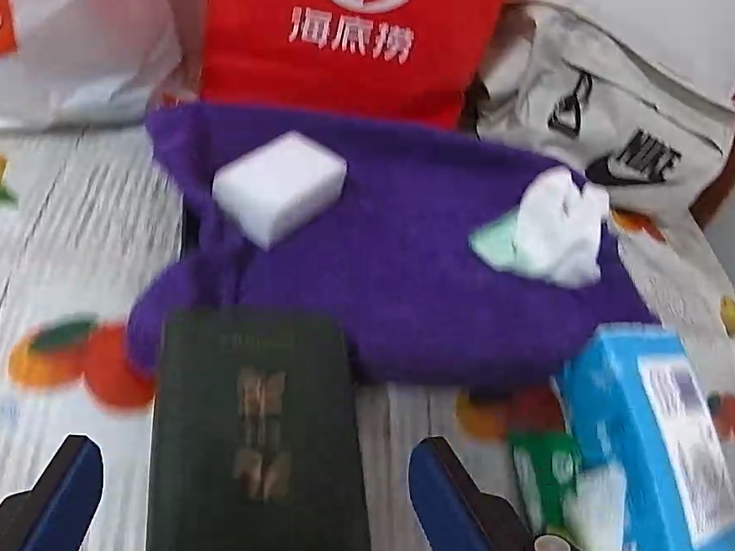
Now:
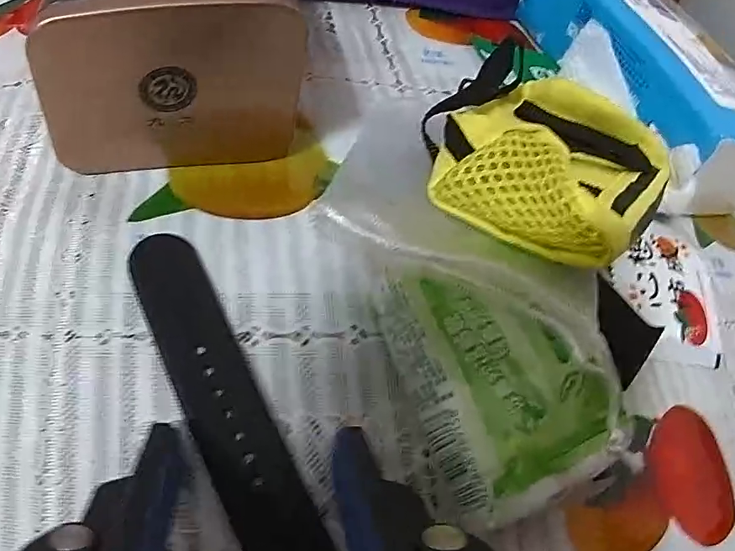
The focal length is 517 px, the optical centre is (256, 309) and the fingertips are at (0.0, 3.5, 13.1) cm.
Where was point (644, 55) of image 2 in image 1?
[650, 493]
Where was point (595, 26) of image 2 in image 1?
[618, 468]
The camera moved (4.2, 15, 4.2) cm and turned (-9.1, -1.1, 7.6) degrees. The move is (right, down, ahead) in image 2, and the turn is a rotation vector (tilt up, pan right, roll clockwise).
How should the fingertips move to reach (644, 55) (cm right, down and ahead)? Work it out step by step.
Match in image 1: (650, 493)
Lens distortion: too large to triangulate
Depth by eye ≈ 16.0 cm
Right of the camera ≈ 17.3 cm
Down from the camera ≈ -11.4 cm
From the fingertips = (right, down, depth) − fingertips = (17.3, -11.4, 16.0) − (0.0, 3.5, 13.1) = (17.3, -14.9, 2.9) cm
Between the fingers? no
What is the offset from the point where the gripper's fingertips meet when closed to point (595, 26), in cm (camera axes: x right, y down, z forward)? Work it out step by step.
Match in image 1: (618, 468)
Lens distortion: too large to triangulate
Depth by eye ≈ 16.8 cm
Right of the camera ≈ 15.2 cm
Down from the camera ≈ -12.7 cm
From the fingertips = (right, down, depth) − fingertips = (15.2, -12.7, 16.8) − (0.0, 3.5, 13.1) = (15.2, -16.2, 3.7) cm
Between the fingers? no
